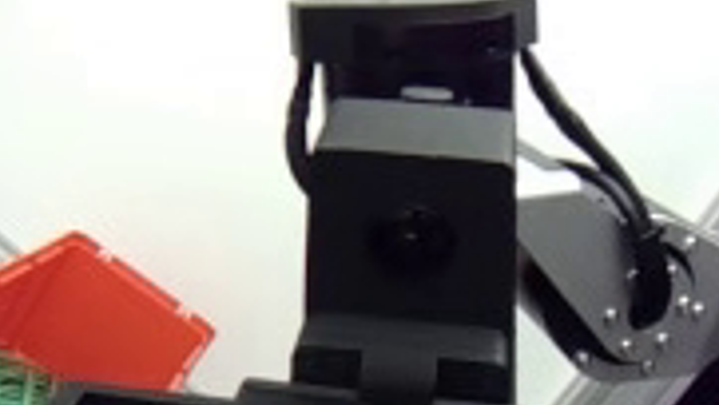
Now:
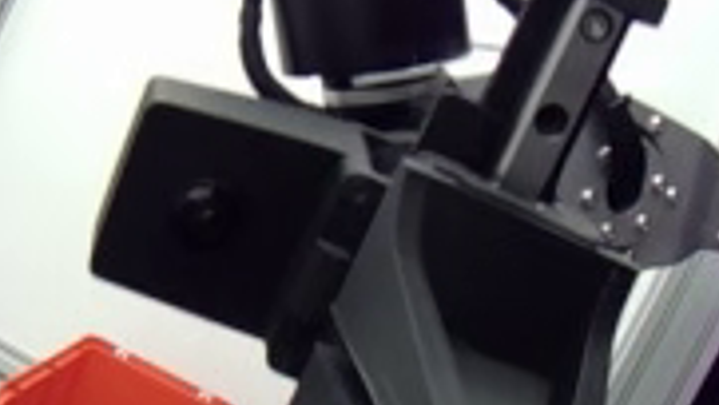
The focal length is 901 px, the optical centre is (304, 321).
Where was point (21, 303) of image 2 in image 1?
[8, 185]
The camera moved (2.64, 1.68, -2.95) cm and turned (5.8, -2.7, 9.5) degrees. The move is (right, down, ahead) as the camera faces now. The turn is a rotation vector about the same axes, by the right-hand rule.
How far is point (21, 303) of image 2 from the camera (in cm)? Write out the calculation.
Same point in image 1: (8, 185)
Lens distortion: too large to triangulate
Depth by eye ≈ 86.6 cm
